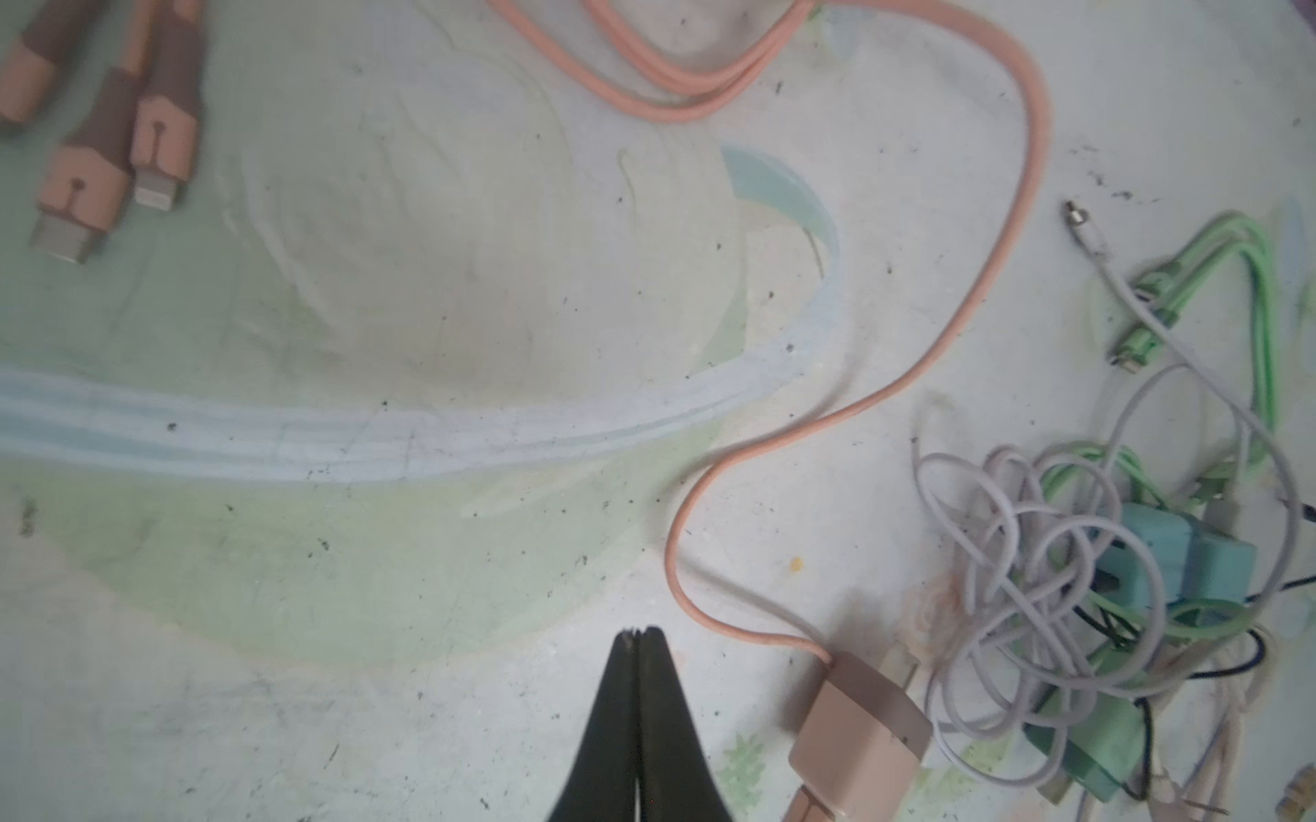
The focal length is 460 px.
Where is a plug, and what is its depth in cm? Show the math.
Position in the image: (866, 734)
Edges: (800, 731), (931, 736)
Size in the image = √((931 - 800)² + (736 - 731)²) = 131 px
True size ≈ 5.0 cm
Distance from the camera = focal length · true size / size in the image = 460 · 5.0 / 131 = 17.6 cm
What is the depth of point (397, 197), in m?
0.121
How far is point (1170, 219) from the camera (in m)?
0.226
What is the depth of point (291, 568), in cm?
12.5
